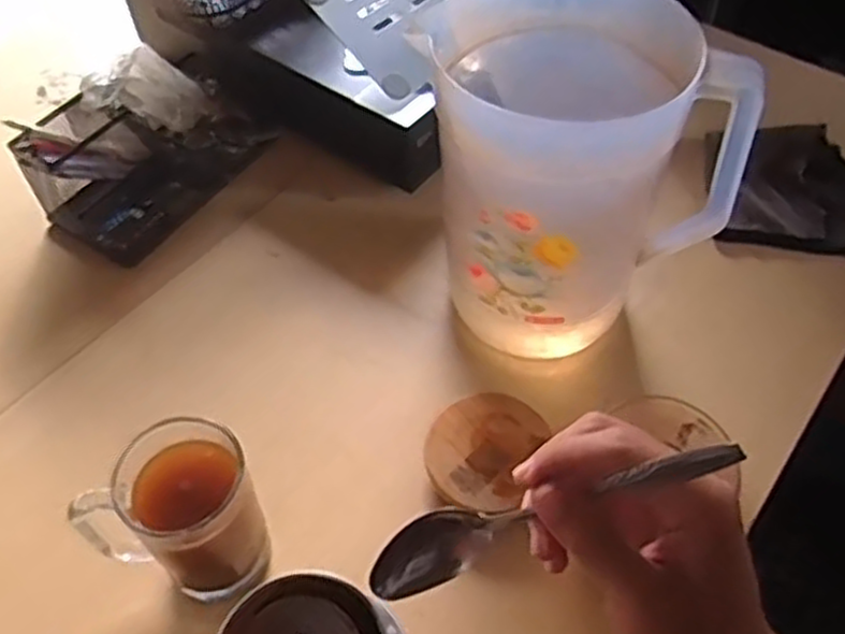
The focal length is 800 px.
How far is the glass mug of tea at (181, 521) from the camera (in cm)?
49.1
